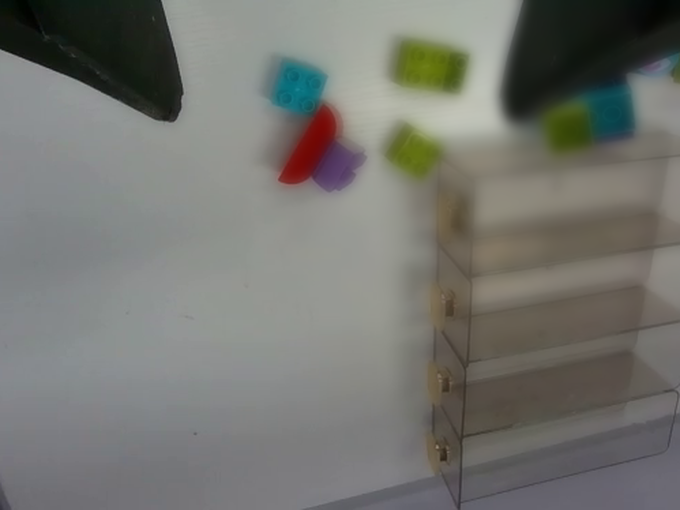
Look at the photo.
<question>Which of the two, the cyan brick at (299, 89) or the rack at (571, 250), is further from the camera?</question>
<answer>the rack</answer>
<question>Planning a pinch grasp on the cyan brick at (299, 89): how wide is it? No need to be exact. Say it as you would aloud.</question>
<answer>thirty-three millimetres</answer>
